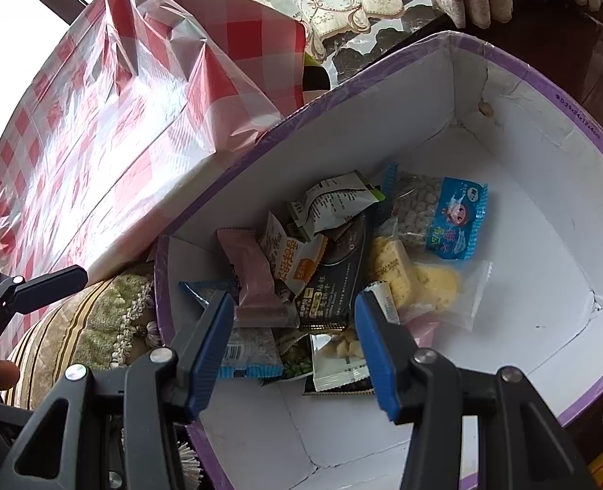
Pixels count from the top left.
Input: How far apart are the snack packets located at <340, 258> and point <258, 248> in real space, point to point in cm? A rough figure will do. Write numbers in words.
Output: Eight centimetres.
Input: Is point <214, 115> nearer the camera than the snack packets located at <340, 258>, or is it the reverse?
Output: Point <214, 115>.
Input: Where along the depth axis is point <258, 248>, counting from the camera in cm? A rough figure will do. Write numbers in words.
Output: Twenty-eight centimetres.
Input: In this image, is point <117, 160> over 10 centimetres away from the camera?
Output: Yes.
